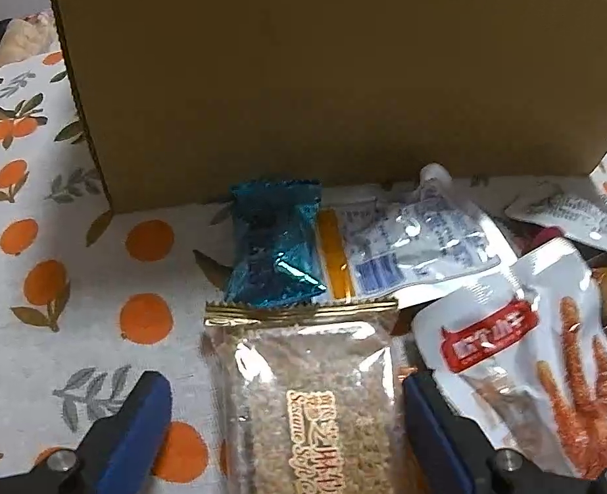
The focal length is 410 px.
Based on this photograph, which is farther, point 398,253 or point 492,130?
point 492,130

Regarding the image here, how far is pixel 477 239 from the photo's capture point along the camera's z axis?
15.5 centimetres

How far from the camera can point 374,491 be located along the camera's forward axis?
93 mm

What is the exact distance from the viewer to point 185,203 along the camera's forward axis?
0.169 metres

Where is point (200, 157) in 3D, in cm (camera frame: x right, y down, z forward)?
(-3.9, -3.5, 15.1)

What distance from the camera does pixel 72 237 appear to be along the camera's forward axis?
15.2cm

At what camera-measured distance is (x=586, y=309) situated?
0.123 metres

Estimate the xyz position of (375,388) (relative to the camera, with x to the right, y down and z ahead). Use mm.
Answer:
(21, 40, 110)

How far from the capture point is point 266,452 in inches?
3.83

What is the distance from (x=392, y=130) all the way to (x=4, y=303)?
0.578 feet

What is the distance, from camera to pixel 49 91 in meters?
0.221

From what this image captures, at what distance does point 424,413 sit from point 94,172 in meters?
0.176

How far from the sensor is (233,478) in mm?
94

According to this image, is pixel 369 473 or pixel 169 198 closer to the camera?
pixel 369 473

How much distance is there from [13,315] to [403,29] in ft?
0.586

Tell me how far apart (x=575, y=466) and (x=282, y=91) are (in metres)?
0.164

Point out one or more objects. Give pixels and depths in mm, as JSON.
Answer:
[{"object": "red-and-white chicken-feet packet", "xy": [542, 363], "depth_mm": 117}, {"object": "tall cardboard box", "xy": [325, 53], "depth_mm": 126}, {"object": "blue foil candy", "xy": [275, 251], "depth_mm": 139}, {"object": "spouted white pouch", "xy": [423, 244], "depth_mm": 151}]

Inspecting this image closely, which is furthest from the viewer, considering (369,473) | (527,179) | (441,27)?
(527,179)
